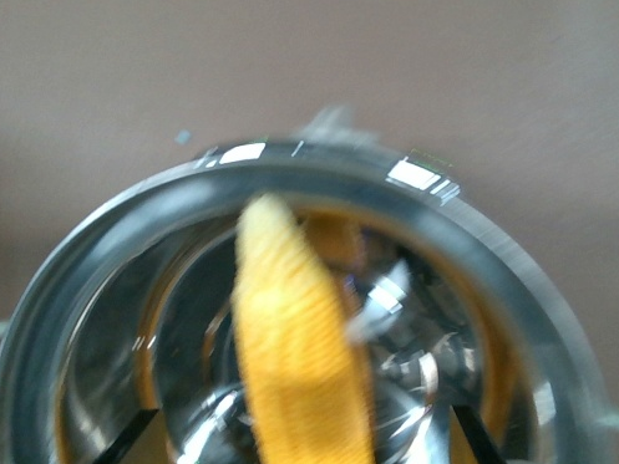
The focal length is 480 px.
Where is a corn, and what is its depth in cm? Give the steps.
Location: (304, 380)
Endpoints: (243, 379), (356, 355)
Apparent span = sqrt((356 - 243)**2 + (379 - 355)**2) = 116 px
Actual span ~ 5.0 cm
Depth = focal length * actual span / apparent span = 480 * 5.0 / 116 = 20.7 cm
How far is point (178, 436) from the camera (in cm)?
25.1
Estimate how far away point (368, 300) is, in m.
0.241
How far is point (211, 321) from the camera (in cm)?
25.1
